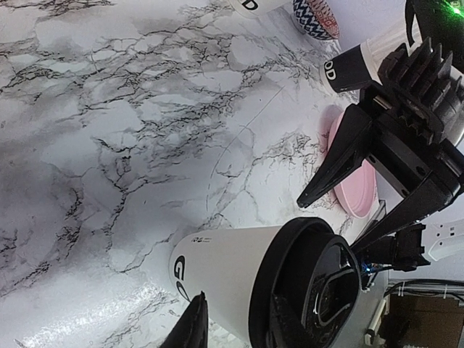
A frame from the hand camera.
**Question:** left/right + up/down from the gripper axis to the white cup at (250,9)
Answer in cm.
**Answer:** 1.6cm right, 17.7cm up

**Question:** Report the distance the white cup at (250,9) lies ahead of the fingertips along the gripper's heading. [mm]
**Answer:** 272mm

